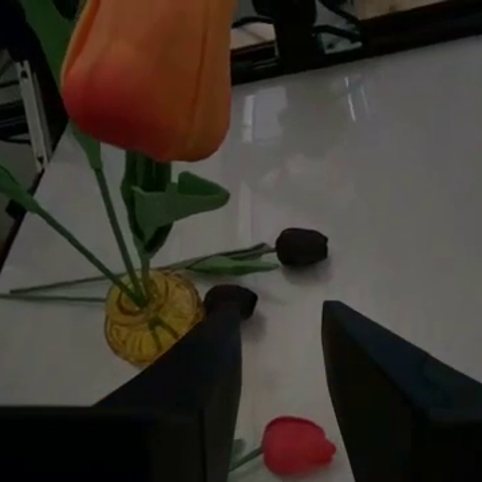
**Question:** Does reaching the yellow vase at pixel [146, 328] mean moving the hand left or right?
[A] left
[B] right
**Answer:** [A] left

**Question:** Does reaching the black tulip at pixel [300, 243] mean moving the hand left or right?
[A] right
[B] left
**Answer:** [A] right

**Question:** what sideways move puts the gripper in line with the stem at pixel [256, 453]? In millimetres, please.
**Answer:** 2 millimeters left

